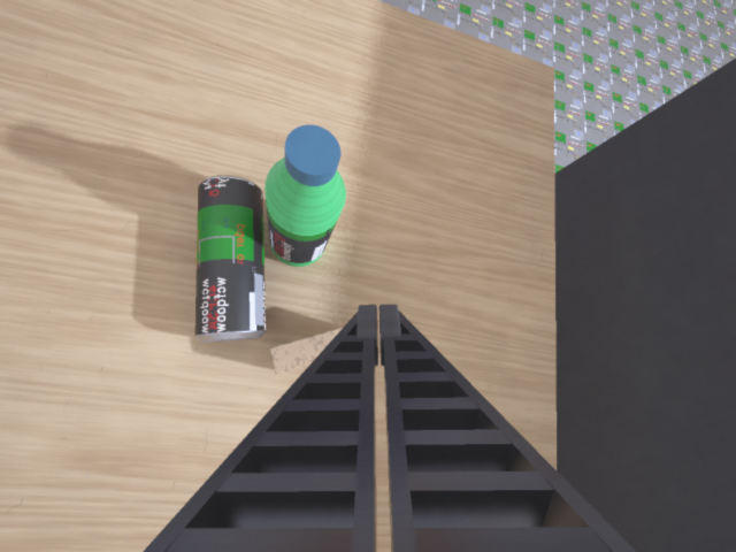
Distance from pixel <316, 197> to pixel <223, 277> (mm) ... 107
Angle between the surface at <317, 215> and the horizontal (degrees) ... 66
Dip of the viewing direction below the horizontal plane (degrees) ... 71
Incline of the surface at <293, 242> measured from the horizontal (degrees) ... 90
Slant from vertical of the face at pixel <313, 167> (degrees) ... 90
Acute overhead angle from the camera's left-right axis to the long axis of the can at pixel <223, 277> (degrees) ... 85
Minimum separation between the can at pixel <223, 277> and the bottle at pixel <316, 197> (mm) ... 4
